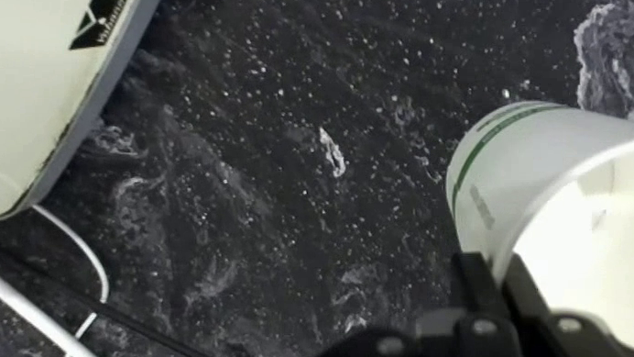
Could you tell me how far apart the spot at x=268, y=16 and the spot at x=275, y=34 really are? (in centimeters) Reply in plain English.

Between the spot at x=268, y=16 and the spot at x=275, y=34, the distance is 0.8 centimeters.

The spot at x=344, y=327 is how far from the camera? (in centimeters) Reply in plain English.

In camera coordinates, the spot at x=344, y=327 has a depth of 33.4 centimeters.

Range to the spot at x=580, y=76? (in centimeters) Reply in plain English.

The estimated depth of the spot at x=580, y=76 from the camera is 27.3 centimeters.

depth from camera for the spot at x=377, y=32
(in centimeters) Reply in plain English.

The picture puts the spot at x=377, y=32 at a depth of 28.8 centimeters.

Compute the depth of the spot at x=275, y=34 in camera coordinates. (in centimeters) Reply in plain English.

From the viewpoint of this photo, the spot at x=275, y=34 is 29.9 centimeters away.

What is the distance between the spot at x=45, y=51 and the spot at x=377, y=32, measured point to point? (in centimeters) Reply in plain English.

As the crow flies, the spot at x=45, y=51 to the spot at x=377, y=32 is 12.9 centimeters.

What's the depth to the spot at x=45, y=51? (in centimeters) Reply in plain English.

The camera depth at the spot at x=45, y=51 is 25.3 centimeters.

